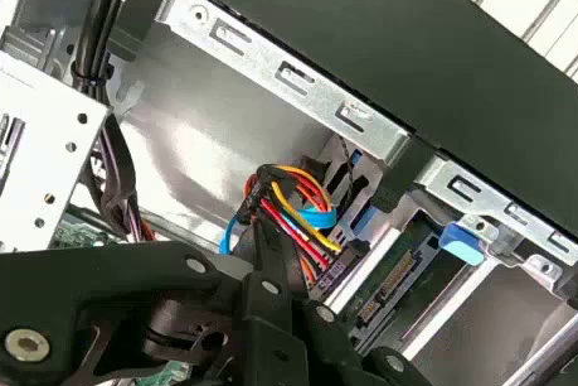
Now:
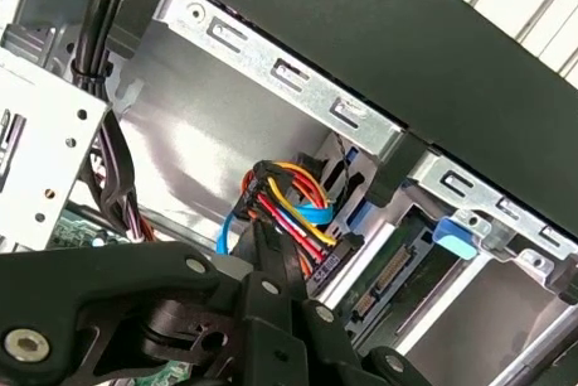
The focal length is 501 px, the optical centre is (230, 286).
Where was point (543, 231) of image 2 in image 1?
[552, 237]
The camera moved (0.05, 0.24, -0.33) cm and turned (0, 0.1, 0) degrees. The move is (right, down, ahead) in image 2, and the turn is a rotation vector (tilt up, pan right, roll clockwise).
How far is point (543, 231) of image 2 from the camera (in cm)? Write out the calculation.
Match in image 1: (552, 237)
Lens distortion: small
Without the rotation = (552, 237) rotated by (0, -0.1, 0) degrees = (551, 237)
Parallax in x = 551 - 543 = 8 px, too small to triangulate
Depth by eye ≈ 18.0 cm
